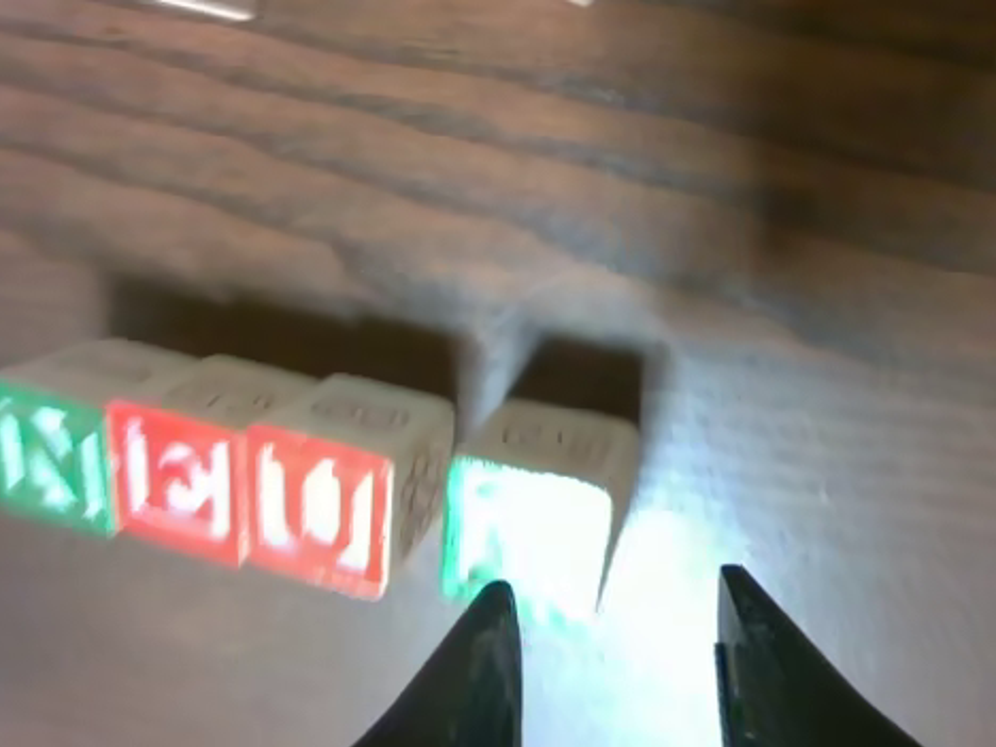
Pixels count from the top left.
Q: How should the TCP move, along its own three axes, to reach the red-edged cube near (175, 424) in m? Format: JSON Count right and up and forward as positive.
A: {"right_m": -0.081, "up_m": 0.009, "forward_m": 0.043}
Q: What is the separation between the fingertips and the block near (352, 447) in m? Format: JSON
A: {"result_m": 0.058}
